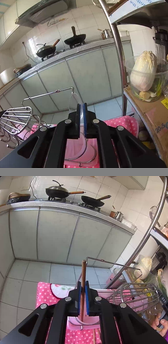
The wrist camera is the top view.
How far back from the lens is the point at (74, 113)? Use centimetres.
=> Approx. 9.9 centimetres.
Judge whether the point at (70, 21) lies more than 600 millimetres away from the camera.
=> Yes.
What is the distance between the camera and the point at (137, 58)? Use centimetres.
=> Approx. 30.8 centimetres.
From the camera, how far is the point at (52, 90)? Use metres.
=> Approx. 0.971 metres.
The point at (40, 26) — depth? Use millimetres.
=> Approx. 1014 millimetres.
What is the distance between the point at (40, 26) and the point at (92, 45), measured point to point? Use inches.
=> Approx. 45.5 inches.
